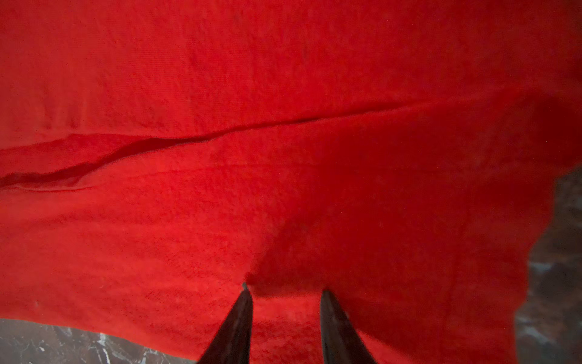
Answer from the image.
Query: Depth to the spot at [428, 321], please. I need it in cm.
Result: roughly 8.2 cm
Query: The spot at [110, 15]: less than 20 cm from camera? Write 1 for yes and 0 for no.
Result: 1
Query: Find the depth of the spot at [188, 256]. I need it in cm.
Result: roughly 10.8 cm
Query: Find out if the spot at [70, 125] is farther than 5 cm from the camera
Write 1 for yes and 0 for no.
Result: 1
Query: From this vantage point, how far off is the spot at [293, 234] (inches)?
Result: roughly 3.5 in
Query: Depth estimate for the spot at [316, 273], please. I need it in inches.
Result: roughly 3.5 in
